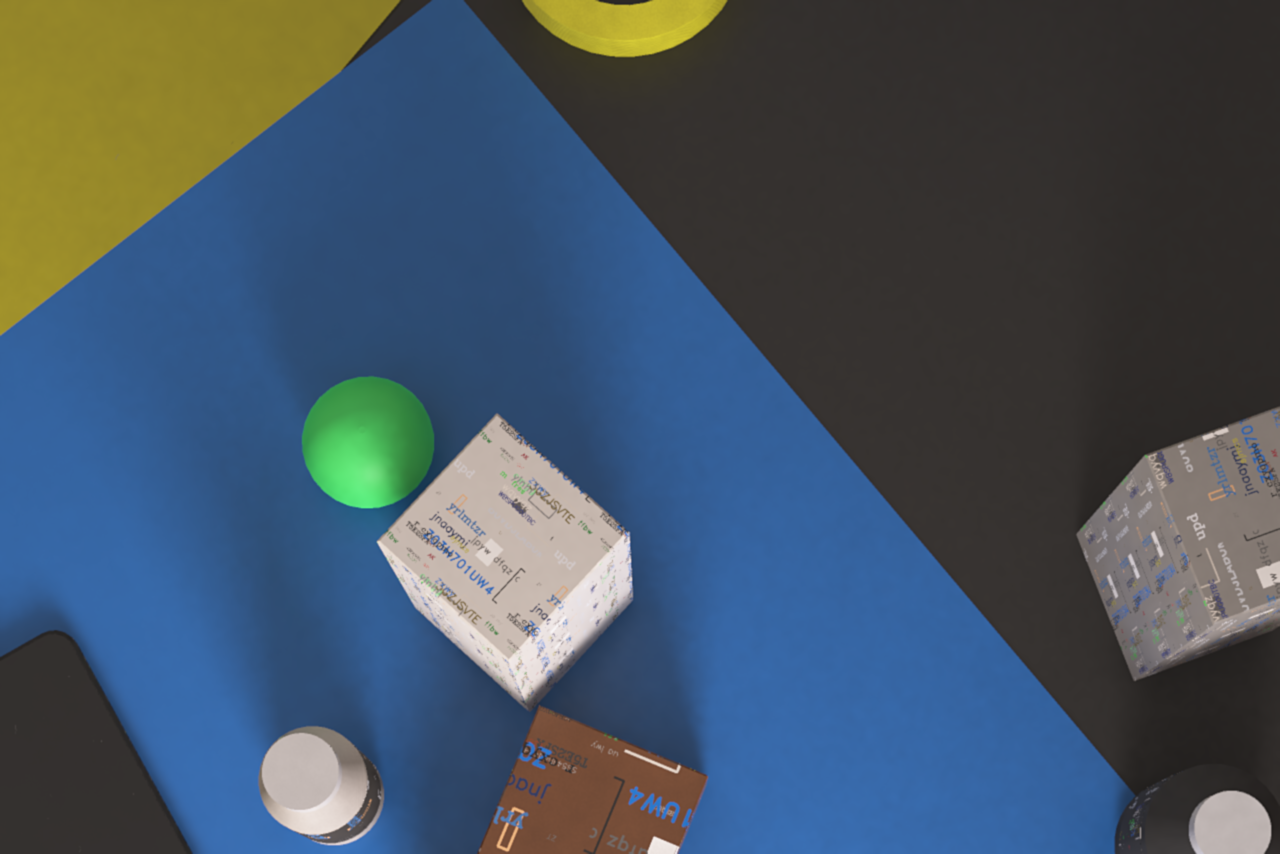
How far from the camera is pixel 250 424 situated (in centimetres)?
136.4

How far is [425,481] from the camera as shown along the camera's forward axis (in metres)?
1.359

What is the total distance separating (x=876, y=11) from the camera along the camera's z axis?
1.398m

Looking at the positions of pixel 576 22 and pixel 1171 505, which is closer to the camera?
pixel 1171 505

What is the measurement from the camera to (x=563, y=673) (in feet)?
4.381

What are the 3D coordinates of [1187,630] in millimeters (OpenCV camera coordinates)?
(212, 79, 1197)

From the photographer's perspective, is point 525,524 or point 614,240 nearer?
point 525,524

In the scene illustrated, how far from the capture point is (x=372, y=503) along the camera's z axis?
1.323 metres

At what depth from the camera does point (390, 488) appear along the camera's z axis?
1.316 metres

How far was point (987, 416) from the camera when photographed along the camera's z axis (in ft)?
4.472

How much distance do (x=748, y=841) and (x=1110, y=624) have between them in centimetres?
18.4

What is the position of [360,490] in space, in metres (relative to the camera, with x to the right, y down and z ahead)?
(-0.119, 0.027, 1.313)

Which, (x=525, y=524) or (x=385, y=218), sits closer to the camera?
(x=525, y=524)

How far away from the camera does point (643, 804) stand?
127.5 centimetres

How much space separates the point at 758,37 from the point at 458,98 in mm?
138

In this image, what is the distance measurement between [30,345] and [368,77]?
0.193m

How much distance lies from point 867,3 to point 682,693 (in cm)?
32.4

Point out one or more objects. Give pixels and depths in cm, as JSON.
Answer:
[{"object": "bottle", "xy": [321, 786], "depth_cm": 120.3}]
